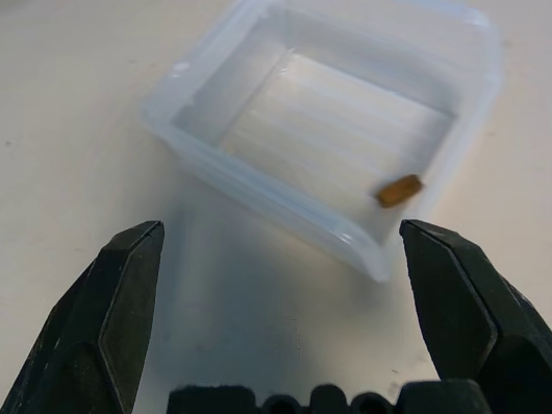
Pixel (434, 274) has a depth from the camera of 10.7 cm.
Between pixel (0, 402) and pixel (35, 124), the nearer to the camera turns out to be pixel (0, 402).
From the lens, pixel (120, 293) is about 8.5 cm away.
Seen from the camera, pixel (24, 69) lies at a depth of 24.1 cm.
